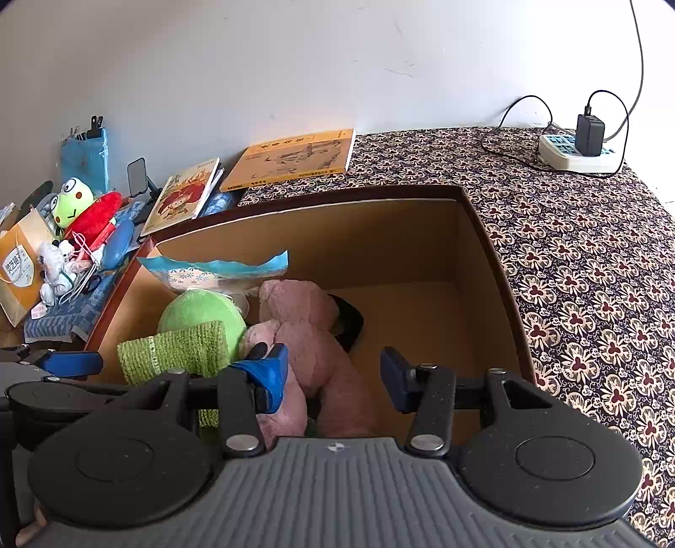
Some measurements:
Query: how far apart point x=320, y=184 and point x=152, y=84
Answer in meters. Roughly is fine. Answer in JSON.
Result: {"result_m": 0.51}
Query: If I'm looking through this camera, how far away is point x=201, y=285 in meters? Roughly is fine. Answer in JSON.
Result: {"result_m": 0.24}
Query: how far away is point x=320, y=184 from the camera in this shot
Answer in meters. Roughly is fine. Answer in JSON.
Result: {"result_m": 0.50}
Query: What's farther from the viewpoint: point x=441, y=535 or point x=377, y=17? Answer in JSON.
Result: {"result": "point x=377, y=17"}
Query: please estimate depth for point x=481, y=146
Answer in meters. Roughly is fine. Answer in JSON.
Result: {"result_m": 0.51}
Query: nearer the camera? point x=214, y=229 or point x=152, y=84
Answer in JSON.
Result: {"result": "point x=214, y=229"}
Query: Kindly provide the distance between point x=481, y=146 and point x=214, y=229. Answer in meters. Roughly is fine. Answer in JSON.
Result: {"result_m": 0.48}
